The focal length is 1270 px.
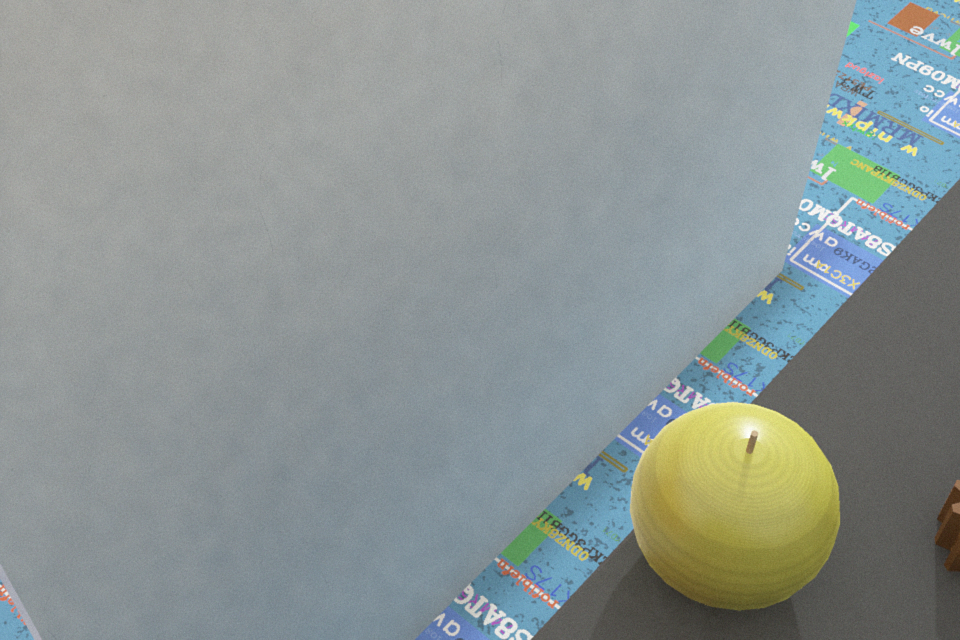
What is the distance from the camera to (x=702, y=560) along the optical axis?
42.6 cm

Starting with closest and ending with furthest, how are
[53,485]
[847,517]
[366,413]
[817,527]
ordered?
1. [817,527]
2. [847,517]
3. [53,485]
4. [366,413]

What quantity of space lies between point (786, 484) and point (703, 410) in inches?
1.68

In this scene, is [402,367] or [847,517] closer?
[847,517]

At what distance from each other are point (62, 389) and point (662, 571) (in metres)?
0.416

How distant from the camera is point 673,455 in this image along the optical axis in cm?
43.8

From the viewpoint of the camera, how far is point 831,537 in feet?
1.430

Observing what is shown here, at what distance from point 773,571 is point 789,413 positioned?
0.115 m

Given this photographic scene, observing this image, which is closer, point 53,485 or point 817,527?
point 817,527

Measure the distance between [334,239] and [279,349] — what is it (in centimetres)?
8.7

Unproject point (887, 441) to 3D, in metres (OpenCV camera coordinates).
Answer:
(0.166, 0.049, 0.516)

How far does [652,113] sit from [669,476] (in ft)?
2.497

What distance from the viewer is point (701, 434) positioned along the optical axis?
0.438 metres

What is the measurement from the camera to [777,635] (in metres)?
0.460

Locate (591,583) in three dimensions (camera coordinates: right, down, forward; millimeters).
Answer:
(42, 98, 473)

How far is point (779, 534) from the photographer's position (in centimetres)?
42.1

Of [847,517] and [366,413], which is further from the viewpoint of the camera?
[366,413]

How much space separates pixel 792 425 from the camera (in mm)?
446

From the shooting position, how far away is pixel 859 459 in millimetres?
511

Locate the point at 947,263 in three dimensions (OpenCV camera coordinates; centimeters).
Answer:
(21.4, -2.6, 58.2)

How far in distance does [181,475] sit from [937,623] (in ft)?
1.794

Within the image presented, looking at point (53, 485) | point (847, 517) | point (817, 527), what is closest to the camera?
point (817, 527)

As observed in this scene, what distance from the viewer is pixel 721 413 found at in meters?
0.446
